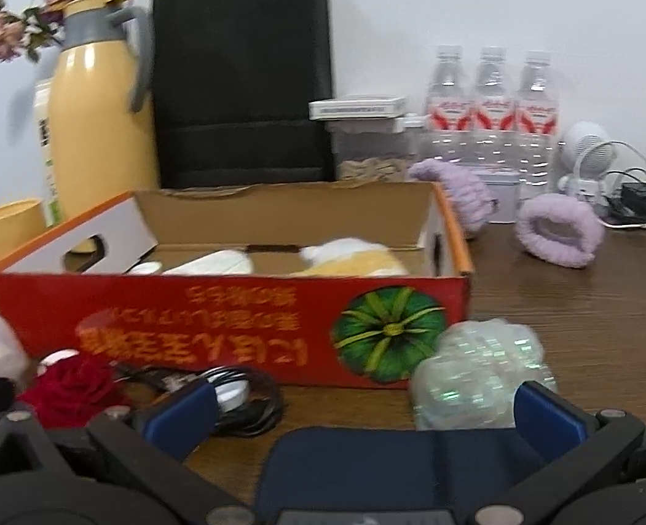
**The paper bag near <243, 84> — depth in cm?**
56.8 centimeters.

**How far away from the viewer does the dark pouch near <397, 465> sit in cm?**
16.0 centimeters.

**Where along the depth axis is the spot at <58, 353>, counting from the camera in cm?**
26.0 centimeters.

